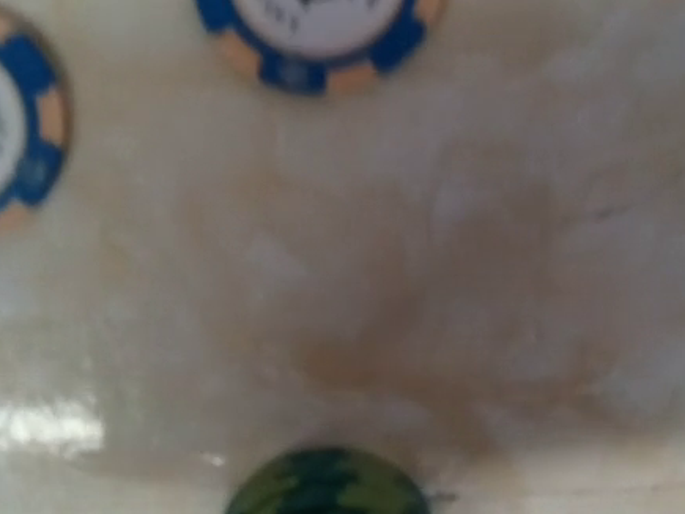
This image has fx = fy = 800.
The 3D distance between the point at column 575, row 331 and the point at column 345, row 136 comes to 5.4 cm.
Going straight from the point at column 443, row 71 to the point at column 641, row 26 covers 3.6 cm.
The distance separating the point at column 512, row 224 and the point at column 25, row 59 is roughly 8.5 cm.
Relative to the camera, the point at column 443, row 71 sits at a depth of 13.0 cm.
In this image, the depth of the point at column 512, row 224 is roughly 13.6 cm.
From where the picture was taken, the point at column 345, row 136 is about 13.1 cm away.
